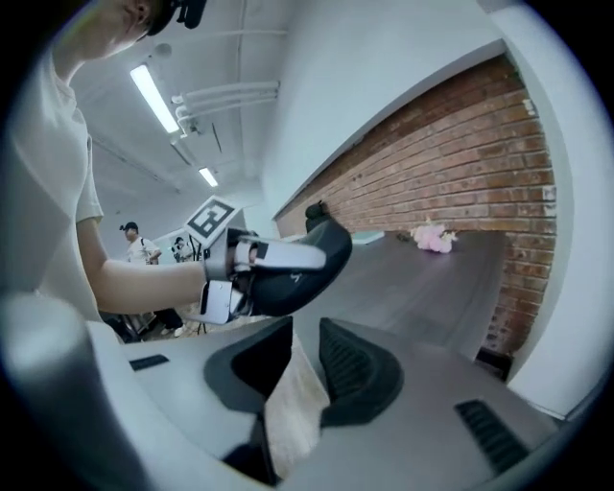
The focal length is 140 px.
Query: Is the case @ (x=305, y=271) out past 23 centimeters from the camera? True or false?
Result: False.
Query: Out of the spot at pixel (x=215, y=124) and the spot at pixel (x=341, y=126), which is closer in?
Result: spot at pixel (x=341, y=126)
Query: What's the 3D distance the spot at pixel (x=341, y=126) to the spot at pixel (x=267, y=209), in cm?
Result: 431
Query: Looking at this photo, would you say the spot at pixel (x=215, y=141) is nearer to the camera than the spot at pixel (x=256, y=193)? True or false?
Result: True.
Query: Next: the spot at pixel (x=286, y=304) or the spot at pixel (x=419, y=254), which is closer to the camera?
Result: spot at pixel (x=286, y=304)
